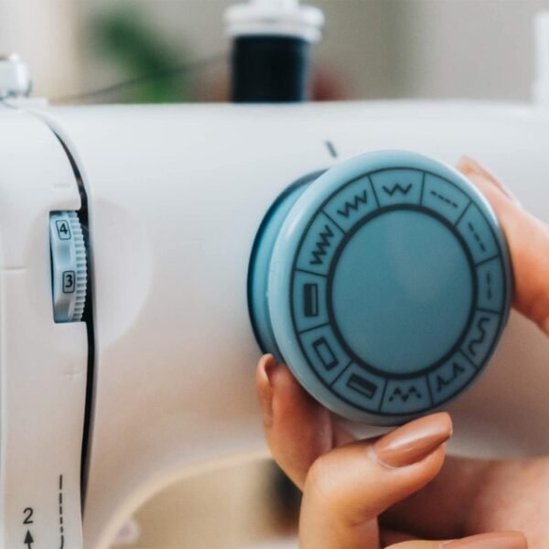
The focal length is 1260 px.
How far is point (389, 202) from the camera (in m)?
0.224
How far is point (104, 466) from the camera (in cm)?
24.1
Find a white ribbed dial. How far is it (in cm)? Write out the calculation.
Location: (68, 266)
Edge pixels: (65, 211), (70, 321)
Span in the image = sqrt((70 - 65)^2 + (321 - 211)^2) = 110 px
Actual span ≈ 2.0 cm
Distance from the camera = focal length * actual span / span in the image = 1260 * 2.0 / 110 = 22.9 cm
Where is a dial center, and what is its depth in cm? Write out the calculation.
Location: (401, 291)
Edge pixels: (393, 373), (408, 209)
Span in the image = sqrt((408 - 393)^2 + (373 - 209)^2) = 165 px
Actual span ≈ 3.0 cm
Distance from the camera = focal length * actual span / span in the image = 1260 * 3.0 / 165 = 22.9 cm
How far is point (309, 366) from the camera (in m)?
0.220
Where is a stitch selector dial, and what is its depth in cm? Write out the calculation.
Location: (382, 285)
Edge pixels: (365, 419), (398, 152)
Span in the image = sqrt((398 - 365)^2 + (419 - 152)^2) = 269 px
Actual span ≈ 4.8 cm
Distance from the camera = focal length * actual span / span in the image = 1260 * 4.8 / 269 = 22.5 cm
